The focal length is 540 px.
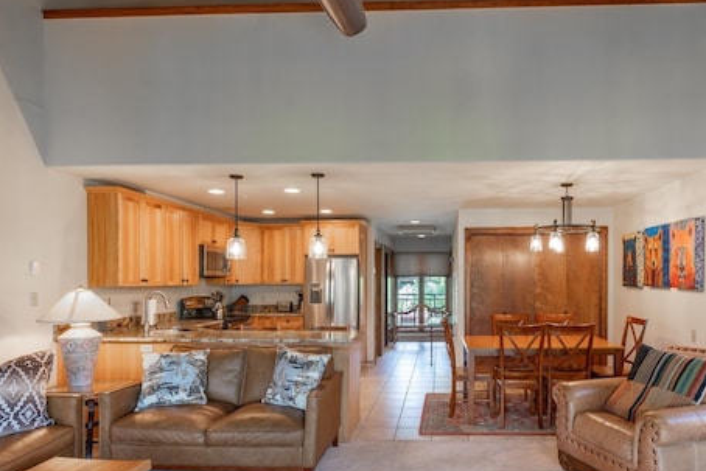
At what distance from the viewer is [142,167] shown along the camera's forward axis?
4384 millimetres

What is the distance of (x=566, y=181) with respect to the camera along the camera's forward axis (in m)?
4.87

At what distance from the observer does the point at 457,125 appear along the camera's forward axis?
409cm

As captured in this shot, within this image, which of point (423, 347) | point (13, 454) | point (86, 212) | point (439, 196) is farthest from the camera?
point (423, 347)

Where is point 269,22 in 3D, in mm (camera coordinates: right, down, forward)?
(-631, -1624, 4268)

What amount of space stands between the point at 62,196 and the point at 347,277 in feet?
12.9

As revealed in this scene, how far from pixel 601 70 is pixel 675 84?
0.54 metres

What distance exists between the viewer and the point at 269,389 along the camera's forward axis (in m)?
3.89

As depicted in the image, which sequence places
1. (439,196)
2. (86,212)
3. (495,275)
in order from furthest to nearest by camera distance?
(495,275) > (439,196) > (86,212)

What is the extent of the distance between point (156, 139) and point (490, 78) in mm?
2599

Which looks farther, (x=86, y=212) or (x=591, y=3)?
(x=86, y=212)

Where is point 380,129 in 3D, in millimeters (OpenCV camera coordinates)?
(211, -796, 4152)

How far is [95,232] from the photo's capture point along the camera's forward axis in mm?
4876

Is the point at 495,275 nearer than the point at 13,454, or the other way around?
the point at 13,454

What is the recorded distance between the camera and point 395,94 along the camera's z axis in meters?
4.15

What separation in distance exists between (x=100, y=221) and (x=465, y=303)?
4455 mm

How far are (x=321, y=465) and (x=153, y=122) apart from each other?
114 inches

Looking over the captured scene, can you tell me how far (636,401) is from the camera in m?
3.44

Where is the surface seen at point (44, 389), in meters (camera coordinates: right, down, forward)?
(-1.96, 0.98, 3.47)

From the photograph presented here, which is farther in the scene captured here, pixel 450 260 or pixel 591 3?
pixel 450 260

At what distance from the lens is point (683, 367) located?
10.9 feet

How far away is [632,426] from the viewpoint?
3228 mm

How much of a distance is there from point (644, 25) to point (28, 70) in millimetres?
4597
